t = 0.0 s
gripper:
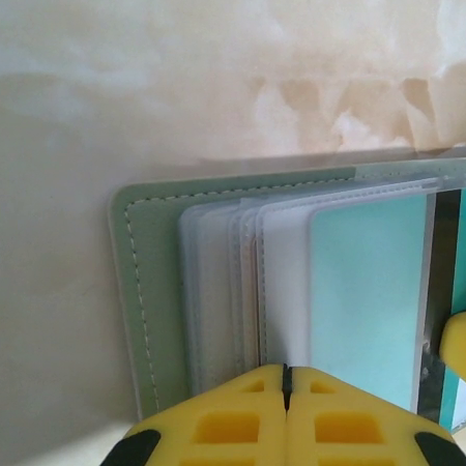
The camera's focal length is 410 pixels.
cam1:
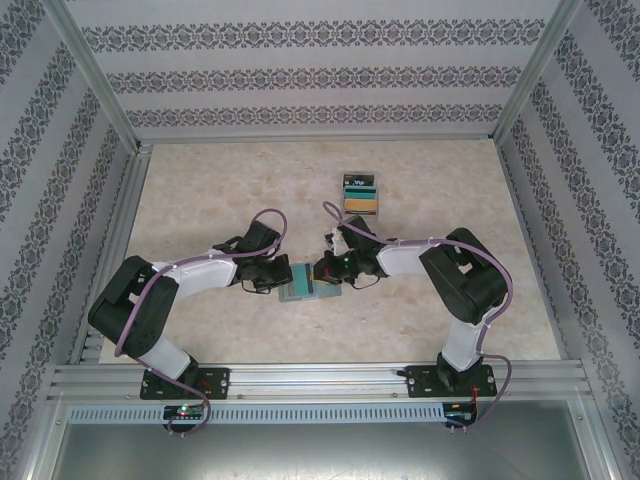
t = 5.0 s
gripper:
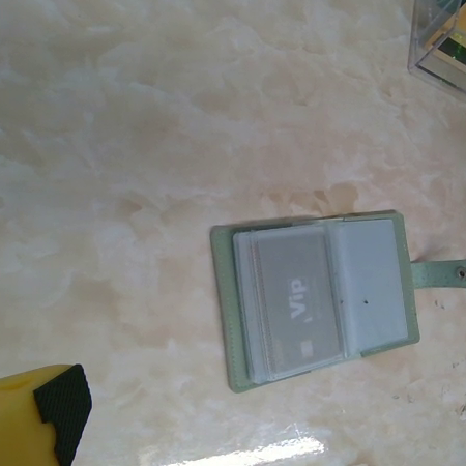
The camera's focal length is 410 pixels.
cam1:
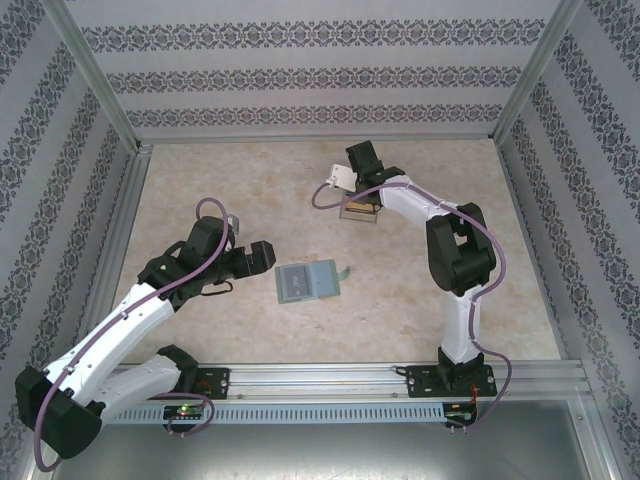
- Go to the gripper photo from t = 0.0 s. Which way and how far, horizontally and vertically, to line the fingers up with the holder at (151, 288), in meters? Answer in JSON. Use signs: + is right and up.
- {"right_m": -0.028, "up_m": 0.027}
